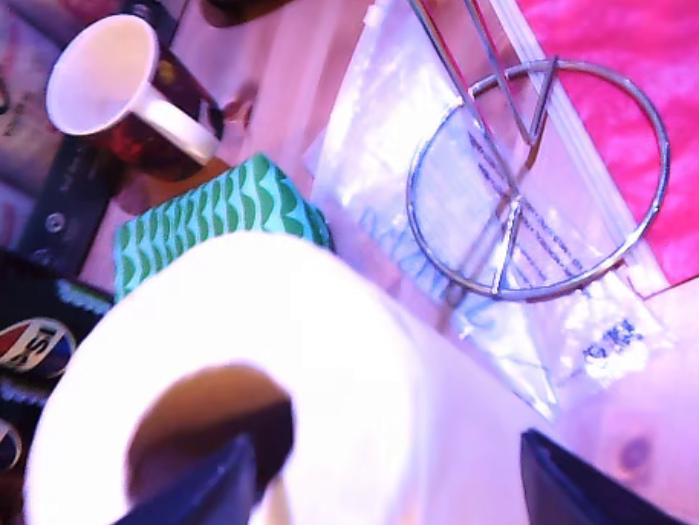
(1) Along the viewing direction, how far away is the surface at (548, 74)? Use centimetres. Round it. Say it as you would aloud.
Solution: Thirty-eight centimetres.
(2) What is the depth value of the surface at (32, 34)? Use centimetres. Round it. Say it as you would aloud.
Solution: Forty-five centimetres.
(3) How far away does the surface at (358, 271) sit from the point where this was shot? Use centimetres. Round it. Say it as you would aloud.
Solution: Forty centimetres.
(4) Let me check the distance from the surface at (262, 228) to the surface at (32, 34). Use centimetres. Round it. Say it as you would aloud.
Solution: Twenty-one centimetres.
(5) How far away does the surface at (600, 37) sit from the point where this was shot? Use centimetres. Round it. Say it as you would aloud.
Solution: Thirty-eight centimetres.
